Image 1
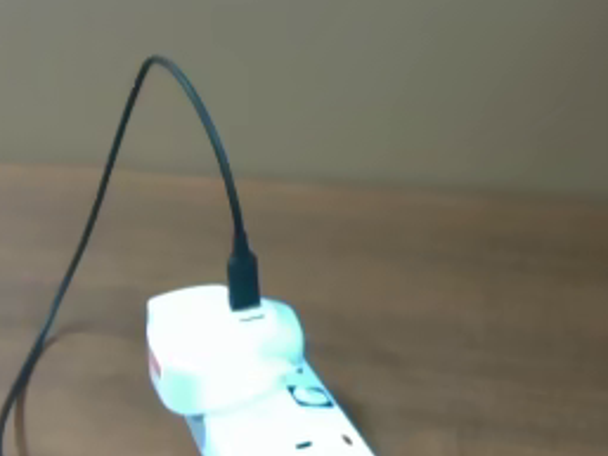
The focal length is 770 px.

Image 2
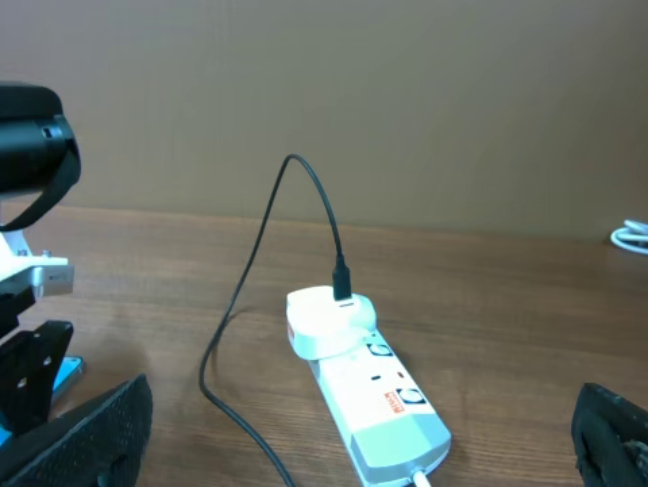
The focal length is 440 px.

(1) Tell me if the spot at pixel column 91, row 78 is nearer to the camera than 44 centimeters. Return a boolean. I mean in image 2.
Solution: false
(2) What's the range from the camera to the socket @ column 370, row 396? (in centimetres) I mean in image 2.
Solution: 30.9 centimeters
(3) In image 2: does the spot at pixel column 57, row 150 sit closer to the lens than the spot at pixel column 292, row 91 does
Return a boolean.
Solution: true
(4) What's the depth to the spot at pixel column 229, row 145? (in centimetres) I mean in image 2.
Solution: 63.3 centimeters
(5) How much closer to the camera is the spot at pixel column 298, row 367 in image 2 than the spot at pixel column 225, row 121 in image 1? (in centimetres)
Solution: 25.9 centimeters
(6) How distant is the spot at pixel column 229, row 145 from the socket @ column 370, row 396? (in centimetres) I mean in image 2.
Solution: 44.0 centimeters
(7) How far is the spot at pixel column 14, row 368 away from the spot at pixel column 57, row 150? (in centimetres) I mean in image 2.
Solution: 13.1 centimeters
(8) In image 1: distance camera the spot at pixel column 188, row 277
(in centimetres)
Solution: 49.7 centimeters
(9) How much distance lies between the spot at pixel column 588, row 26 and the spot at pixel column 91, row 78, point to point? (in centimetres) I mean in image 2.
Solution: 64.4 centimeters
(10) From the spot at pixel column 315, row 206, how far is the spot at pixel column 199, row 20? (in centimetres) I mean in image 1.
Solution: 17.2 centimeters
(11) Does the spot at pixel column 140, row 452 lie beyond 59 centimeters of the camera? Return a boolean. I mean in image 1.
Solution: false
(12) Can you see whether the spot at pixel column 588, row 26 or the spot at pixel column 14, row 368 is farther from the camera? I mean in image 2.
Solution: the spot at pixel column 588, row 26
